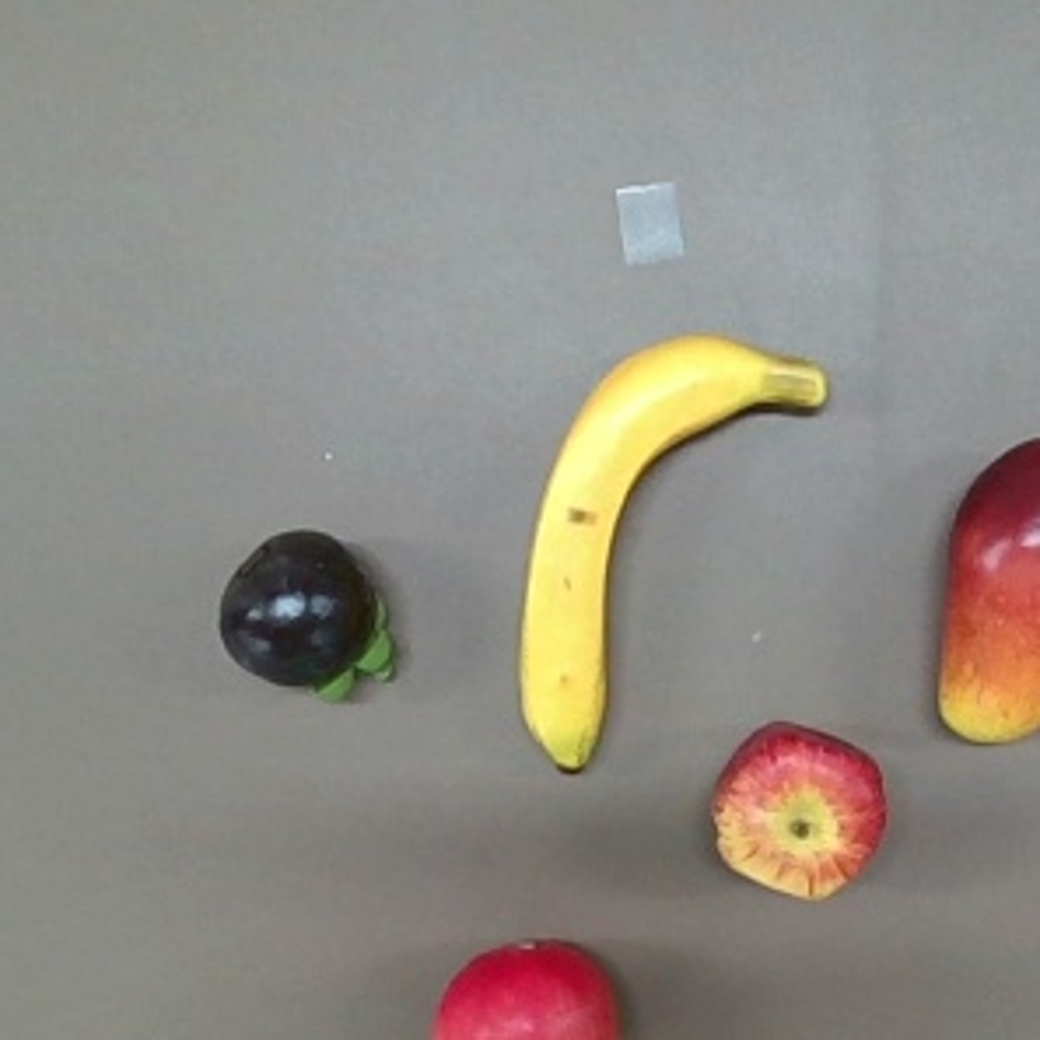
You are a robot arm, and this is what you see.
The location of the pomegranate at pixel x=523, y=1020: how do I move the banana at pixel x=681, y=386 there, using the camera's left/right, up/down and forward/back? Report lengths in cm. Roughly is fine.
Left 6 cm, down 25 cm, forward 1 cm.
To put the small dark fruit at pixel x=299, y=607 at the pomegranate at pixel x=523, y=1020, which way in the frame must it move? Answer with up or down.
Down.
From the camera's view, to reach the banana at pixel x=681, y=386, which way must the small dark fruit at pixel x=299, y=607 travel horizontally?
Right.
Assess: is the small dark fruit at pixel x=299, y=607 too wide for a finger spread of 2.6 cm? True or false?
True.
